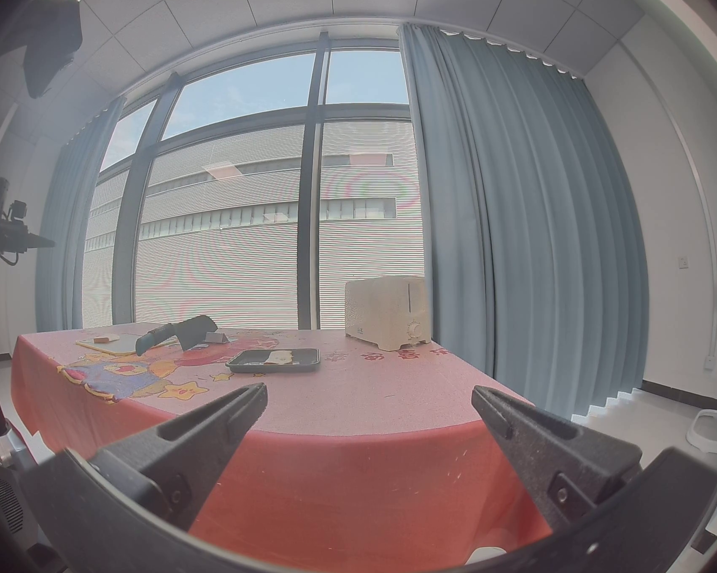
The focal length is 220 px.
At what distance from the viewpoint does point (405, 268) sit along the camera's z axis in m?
1.087

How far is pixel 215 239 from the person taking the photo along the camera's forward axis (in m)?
1.138

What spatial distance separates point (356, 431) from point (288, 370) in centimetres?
19.2

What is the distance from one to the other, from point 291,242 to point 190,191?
2.753 ft

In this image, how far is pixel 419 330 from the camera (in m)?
0.486

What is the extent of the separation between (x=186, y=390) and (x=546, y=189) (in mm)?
1593

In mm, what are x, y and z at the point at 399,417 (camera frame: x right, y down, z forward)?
(40, 134, 202)

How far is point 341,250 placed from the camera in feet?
3.625

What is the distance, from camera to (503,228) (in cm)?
91.4

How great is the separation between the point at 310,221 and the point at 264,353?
78.7 centimetres

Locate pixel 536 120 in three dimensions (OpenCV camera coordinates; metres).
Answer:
(1.119, -1.062, 0.919)

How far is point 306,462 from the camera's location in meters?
0.164

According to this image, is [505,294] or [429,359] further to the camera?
[505,294]

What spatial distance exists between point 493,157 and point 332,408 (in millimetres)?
1309

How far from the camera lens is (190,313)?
1.145m

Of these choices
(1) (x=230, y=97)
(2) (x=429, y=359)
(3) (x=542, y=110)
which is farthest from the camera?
(1) (x=230, y=97)

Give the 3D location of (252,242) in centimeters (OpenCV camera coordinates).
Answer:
(-57.8, -23.8, 112.4)

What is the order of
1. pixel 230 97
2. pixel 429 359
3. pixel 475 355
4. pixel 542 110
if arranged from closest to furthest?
pixel 429 359 < pixel 475 355 < pixel 542 110 < pixel 230 97

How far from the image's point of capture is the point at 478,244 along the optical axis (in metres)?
0.854

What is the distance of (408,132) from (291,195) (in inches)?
30.53

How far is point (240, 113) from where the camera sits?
1.163m

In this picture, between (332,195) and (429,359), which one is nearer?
(429,359)

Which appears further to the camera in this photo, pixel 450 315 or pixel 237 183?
pixel 237 183
